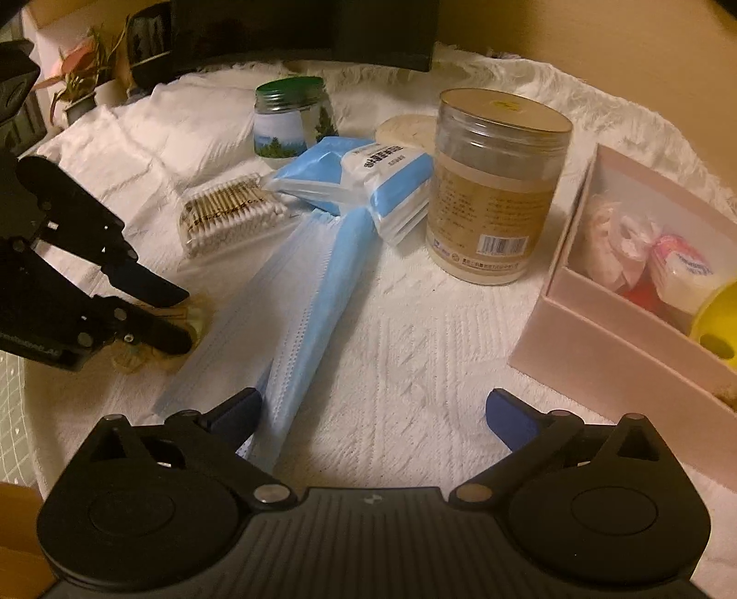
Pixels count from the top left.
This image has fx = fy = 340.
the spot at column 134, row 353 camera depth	0.17 m
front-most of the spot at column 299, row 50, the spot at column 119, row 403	the spot at column 119, row 403
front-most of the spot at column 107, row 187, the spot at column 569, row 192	the spot at column 569, row 192
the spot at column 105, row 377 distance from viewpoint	0.16 m
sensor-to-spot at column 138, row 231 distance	0.24 m
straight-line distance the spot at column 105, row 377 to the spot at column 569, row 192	0.39 m
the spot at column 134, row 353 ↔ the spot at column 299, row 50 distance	0.40 m
